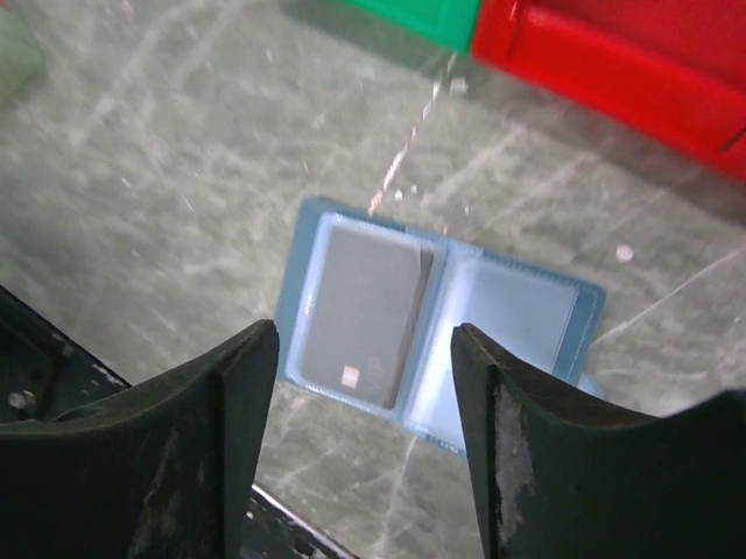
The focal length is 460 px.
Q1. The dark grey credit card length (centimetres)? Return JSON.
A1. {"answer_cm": 9.1}

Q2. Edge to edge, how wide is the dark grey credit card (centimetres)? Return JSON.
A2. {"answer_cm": 5.7}

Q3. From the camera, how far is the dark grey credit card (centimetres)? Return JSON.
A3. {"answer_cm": 24.6}

